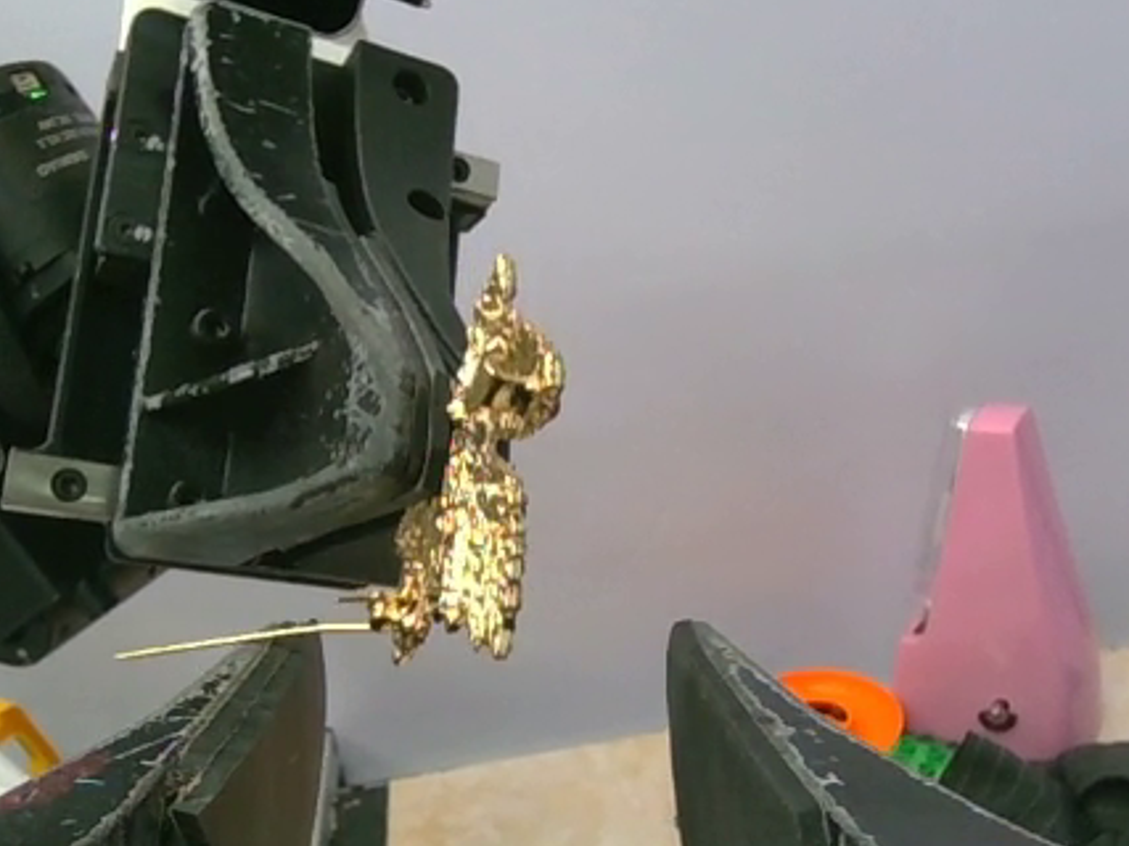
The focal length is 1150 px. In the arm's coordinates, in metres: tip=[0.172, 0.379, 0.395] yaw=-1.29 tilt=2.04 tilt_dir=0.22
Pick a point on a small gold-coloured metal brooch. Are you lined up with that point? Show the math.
Small gold-coloured metal brooch: at (458, 535)
Spot straight below the gripper: (489, 646)
Offset right in the image ≈ 0.000 m
Offset up in the image ≈ -0.018 m (measured parallel to the ground, though from here the point appears above the landing spot)
Image right, in the arm's axes = (cos(yaw), sin(yaw)) = (cos(-1.29), sin(-1.29)) = (0.277, -0.961)
Image up, in the arm's axes = (-sin(yaw), cos(yaw)) = (0.961, 0.277)
Move = offset right × image right + offset up × image up = 0.000 × (0.277, -0.961) + (-0.018) × (0.961, 0.277) = (-0.017, -0.005) m
New position = tip + move = (0.172, 0.379) + (-0.017, -0.005) = (0.155, 0.374) m
Length of the move = √((-0.017)² + (-0.005)²) = 0.018 m
Lined up (within 0.02 m)? 0.018 < 0.02, so yes
